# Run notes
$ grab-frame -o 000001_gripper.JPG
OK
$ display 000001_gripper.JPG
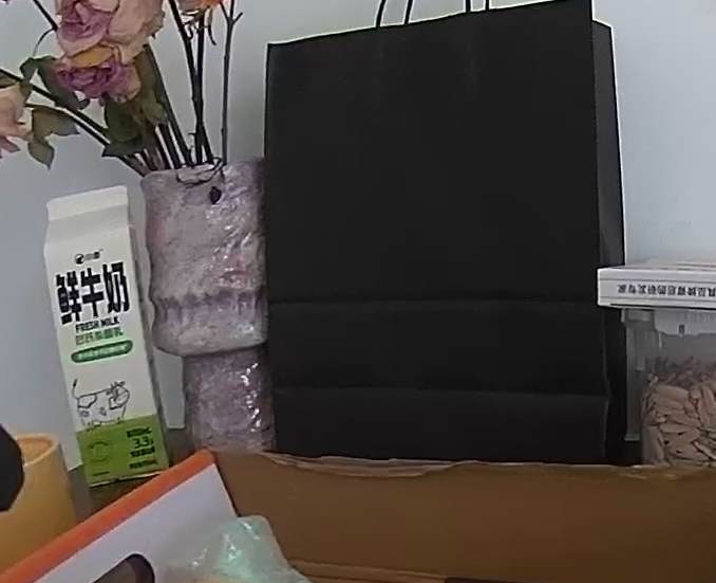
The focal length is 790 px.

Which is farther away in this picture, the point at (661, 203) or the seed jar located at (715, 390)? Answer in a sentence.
My answer is the point at (661, 203).
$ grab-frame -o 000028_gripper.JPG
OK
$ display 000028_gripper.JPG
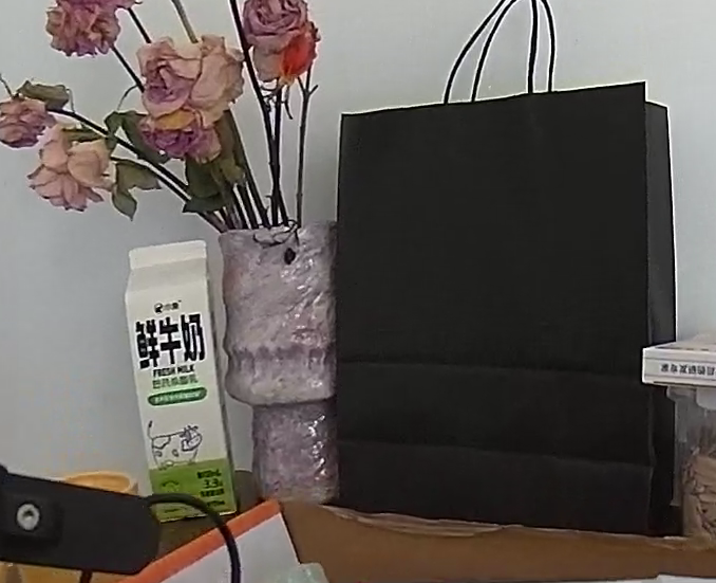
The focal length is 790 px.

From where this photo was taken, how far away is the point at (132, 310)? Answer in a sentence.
It's roughly 25.3 inches from the lens.
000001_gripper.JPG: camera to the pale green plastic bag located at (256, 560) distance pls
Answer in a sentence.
The depth is 12.7 inches.
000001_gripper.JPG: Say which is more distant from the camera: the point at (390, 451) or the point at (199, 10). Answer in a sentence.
My answer is the point at (390, 451).
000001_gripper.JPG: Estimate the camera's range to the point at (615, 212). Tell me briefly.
Maybe 20.2 inches.
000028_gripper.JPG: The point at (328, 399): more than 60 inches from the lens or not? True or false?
False.
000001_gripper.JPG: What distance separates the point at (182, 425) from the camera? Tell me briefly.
Looks like 27.1 inches.
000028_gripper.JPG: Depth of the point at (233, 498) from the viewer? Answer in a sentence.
That's 25.8 inches.
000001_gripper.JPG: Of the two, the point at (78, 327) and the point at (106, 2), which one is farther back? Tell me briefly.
Probably the point at (78, 327).
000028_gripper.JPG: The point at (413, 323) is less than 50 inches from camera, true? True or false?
True.
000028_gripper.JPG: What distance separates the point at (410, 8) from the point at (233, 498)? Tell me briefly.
About 18.2 inches apart.
